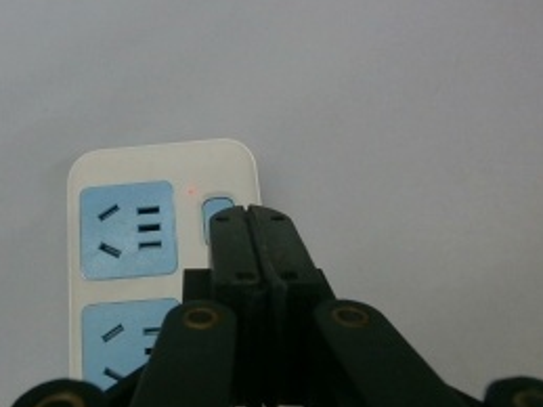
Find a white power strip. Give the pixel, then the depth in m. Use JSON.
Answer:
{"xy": [122, 170], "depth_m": 0.165}

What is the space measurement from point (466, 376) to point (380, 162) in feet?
0.30

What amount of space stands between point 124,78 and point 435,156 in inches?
5.70

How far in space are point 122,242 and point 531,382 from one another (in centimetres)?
12.8

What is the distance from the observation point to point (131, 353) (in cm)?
14.8

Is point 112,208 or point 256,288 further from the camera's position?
point 112,208

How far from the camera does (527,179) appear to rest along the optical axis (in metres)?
0.21

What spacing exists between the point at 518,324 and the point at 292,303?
0.507 ft

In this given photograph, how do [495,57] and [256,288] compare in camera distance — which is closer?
[256,288]

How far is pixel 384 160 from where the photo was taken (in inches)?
8.24

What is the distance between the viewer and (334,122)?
0.694ft

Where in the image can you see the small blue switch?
(210,206)

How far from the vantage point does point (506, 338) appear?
0.640ft

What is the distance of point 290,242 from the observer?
97mm

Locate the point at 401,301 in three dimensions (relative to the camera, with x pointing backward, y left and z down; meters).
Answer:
(-0.194, -0.052, 0.040)

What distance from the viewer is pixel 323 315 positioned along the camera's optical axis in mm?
74

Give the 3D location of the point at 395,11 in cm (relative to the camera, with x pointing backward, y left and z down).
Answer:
(-23.0, -5.8, -9.2)

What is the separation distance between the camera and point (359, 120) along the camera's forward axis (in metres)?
0.21

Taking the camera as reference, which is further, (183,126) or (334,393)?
(183,126)
